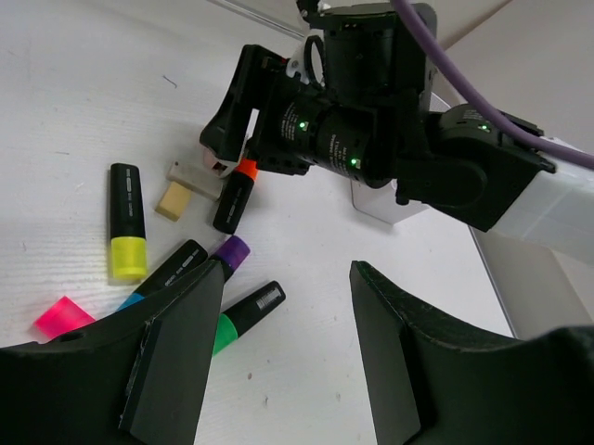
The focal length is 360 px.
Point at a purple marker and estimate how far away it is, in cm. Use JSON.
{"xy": [232, 254], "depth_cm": 35.1}
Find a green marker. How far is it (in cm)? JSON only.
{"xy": [246, 314], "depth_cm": 33.7}
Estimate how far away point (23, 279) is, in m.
0.25
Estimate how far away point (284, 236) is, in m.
0.42
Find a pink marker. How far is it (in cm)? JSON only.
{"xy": [65, 317], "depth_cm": 24.7}
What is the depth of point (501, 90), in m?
0.74
